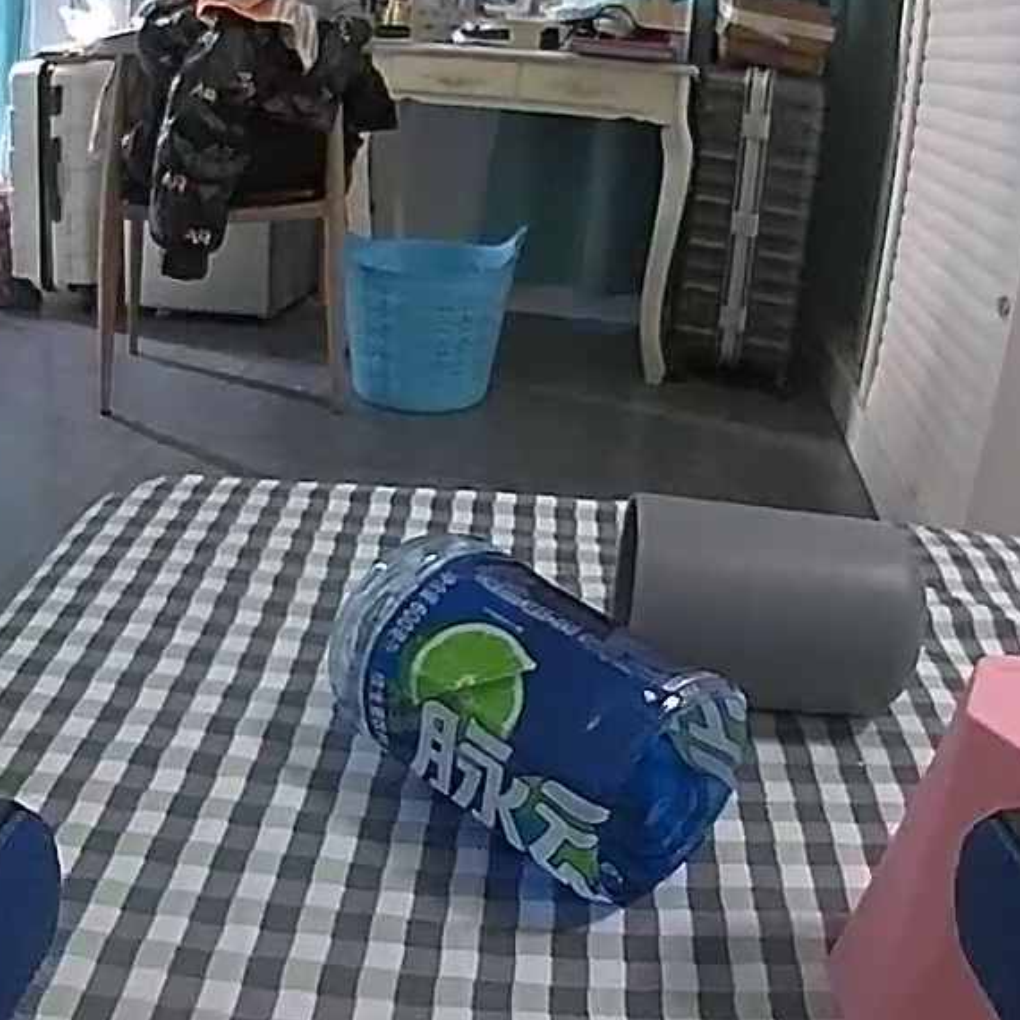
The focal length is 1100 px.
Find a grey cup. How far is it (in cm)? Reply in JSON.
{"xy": [770, 602], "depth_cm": 34.8}
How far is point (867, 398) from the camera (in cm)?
204.6
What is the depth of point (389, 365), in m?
2.12
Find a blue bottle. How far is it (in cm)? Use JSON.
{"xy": [537, 718], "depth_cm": 27.6}
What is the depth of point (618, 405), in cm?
229.4
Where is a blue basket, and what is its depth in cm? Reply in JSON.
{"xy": [430, 324], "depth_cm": 207.6}
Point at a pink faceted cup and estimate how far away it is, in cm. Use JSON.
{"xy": [924, 899], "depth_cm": 22.3}
